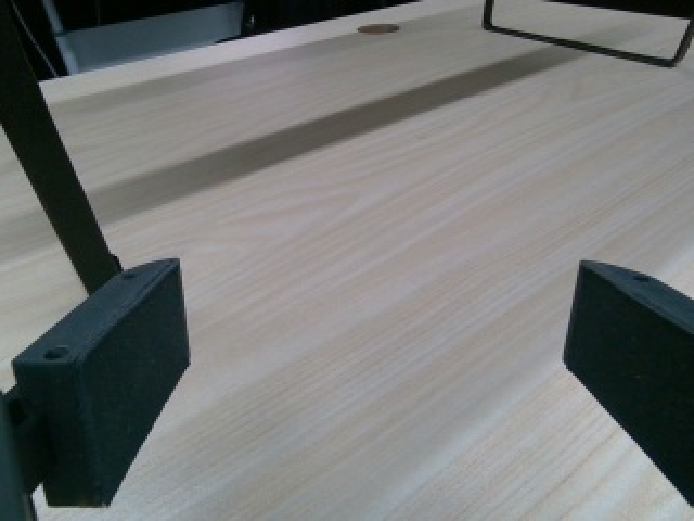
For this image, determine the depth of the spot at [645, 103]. Roughly 0.304 m
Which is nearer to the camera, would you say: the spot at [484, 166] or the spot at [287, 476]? The spot at [287, 476]
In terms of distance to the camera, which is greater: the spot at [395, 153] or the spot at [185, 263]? The spot at [395, 153]
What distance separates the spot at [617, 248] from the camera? Roughly 0.184 m
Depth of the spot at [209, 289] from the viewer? Roughly 0.168 m
